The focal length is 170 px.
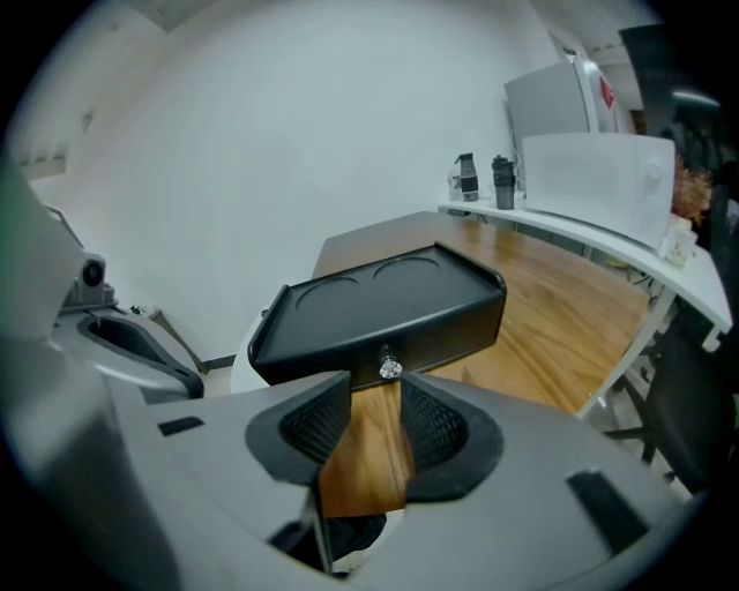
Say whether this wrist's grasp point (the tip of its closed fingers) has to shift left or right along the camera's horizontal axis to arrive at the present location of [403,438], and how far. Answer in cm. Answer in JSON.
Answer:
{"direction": "right", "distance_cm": 3.4}

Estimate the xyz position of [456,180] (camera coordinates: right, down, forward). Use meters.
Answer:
(0.461, -0.593, 0.810)

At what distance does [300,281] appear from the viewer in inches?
40.29

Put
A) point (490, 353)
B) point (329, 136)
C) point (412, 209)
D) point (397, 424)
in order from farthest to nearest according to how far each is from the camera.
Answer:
point (412, 209), point (329, 136), point (490, 353), point (397, 424)

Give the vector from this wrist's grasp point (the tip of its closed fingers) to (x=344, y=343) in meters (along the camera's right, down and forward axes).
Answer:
(-0.016, -0.008, 0.034)

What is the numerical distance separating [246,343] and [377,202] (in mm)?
987

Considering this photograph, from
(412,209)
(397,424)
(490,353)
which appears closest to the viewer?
(397,424)

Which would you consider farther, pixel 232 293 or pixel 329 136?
pixel 232 293

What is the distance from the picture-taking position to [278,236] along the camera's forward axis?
0.876 metres

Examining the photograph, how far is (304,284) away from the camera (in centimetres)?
24.7

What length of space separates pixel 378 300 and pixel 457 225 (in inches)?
22.46

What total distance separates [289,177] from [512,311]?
1010 millimetres

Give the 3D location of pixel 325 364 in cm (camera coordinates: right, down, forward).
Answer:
(-4.2, 6.7, 14.6)

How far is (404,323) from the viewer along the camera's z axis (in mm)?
142

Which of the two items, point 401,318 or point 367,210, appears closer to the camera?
point 401,318

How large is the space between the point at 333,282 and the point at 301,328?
0.286 ft

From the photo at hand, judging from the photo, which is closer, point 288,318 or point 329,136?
point 288,318

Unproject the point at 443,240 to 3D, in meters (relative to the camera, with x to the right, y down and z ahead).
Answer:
(0.211, -0.142, 0.481)

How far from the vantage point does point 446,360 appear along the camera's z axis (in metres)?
0.167

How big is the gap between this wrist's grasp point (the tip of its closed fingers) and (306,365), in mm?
64

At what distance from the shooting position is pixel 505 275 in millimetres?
269

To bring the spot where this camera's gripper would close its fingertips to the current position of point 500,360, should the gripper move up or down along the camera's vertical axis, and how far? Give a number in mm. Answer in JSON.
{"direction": "down", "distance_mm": 22}

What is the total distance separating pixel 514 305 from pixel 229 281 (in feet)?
4.364

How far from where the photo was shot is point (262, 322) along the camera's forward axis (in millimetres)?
168

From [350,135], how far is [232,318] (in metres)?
1.371

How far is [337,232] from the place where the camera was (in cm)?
92.5

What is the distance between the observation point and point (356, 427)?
13.8 cm
